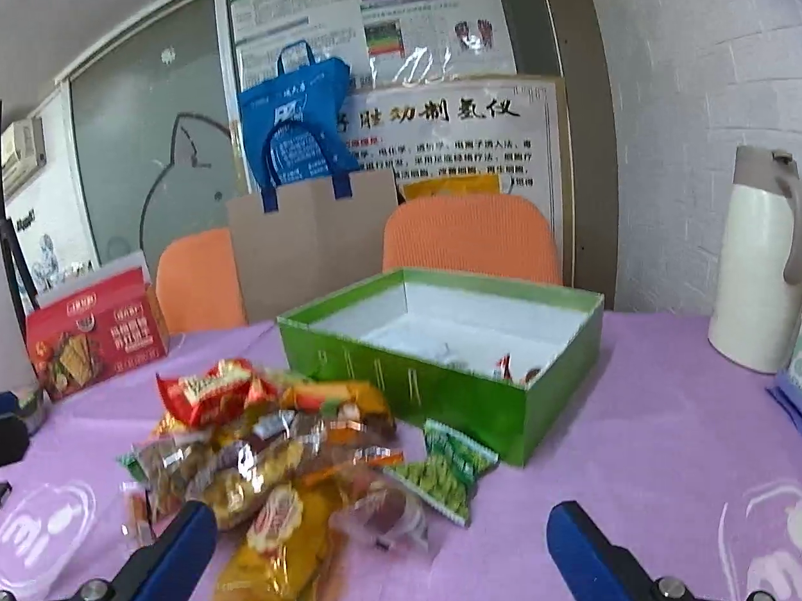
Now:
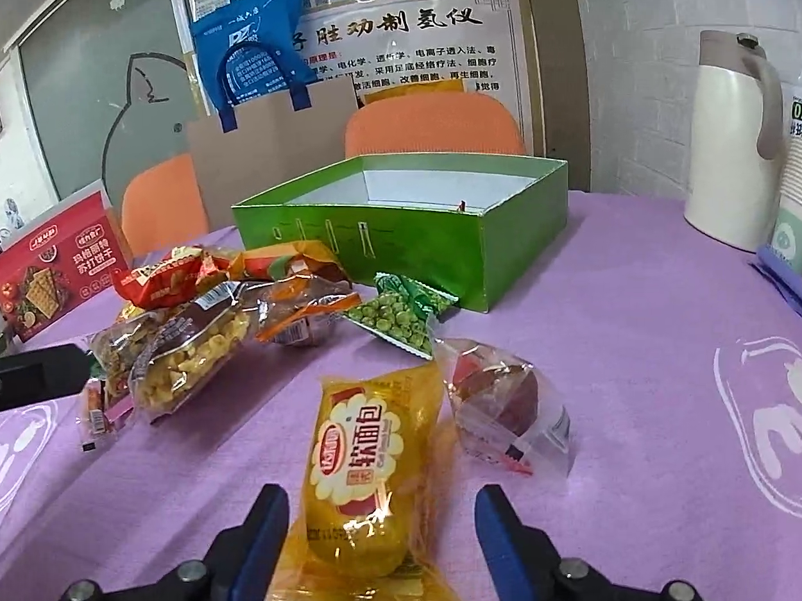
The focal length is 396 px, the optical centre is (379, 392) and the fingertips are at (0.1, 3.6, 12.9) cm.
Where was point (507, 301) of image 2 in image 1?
[540, 454]
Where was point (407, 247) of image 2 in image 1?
[452, 403]
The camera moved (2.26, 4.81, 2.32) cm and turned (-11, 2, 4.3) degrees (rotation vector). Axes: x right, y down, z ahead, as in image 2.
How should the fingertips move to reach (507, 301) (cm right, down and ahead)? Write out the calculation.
Match in image 1: (540, 454)
Lens distortion: too large to triangulate
Estimated depth ≈ 25.9 cm
Right of the camera ≈ 8.9 cm
Down from the camera ≈ -6.3 cm
Offset = (right, down, depth) - fingertips = (8.9, -6.3, 25.9) - (0.1, 3.6, 12.9) = (8.8, -9.9, 13.0) cm
Between the fingers? no
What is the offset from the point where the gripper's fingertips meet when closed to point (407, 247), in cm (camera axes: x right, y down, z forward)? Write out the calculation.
Match in image 1: (452, 403)
Lens distortion: too large to triangulate
Estimated depth ≈ 25.6 cm
Right of the camera ≈ 1.9 cm
Down from the camera ≈ -9.8 cm
Offset = (right, down, depth) - fingertips = (1.9, -9.8, 25.6) - (0.1, 3.6, 12.9) = (1.8, -13.4, 12.7) cm
Between the fingers? no
